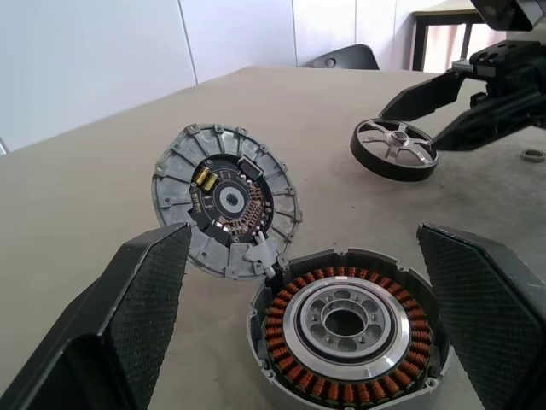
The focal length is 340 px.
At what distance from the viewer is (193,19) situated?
683 mm

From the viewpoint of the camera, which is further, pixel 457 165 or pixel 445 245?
pixel 457 165

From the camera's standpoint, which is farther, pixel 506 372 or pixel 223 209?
pixel 223 209

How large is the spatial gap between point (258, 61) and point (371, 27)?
54.9 centimetres

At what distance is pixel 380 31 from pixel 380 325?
130.5cm

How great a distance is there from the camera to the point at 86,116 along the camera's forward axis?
22.33 inches

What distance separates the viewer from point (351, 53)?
1028mm

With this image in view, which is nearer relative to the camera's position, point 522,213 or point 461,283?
point 461,283

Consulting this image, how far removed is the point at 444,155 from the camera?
1.083ft

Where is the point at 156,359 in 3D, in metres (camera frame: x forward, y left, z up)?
(0.077, 0.027, -0.034)

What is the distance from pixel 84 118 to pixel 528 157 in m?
0.623

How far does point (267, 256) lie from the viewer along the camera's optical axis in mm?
172

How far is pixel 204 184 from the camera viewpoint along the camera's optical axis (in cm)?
16.8

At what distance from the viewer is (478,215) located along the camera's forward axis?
248mm

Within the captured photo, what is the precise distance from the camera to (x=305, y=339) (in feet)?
0.487

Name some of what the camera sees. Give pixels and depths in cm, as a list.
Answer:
- spoked rotor (396,148): 29.5 cm

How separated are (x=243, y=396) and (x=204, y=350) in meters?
0.034

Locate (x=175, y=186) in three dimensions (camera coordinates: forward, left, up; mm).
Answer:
(157, 46, 11)
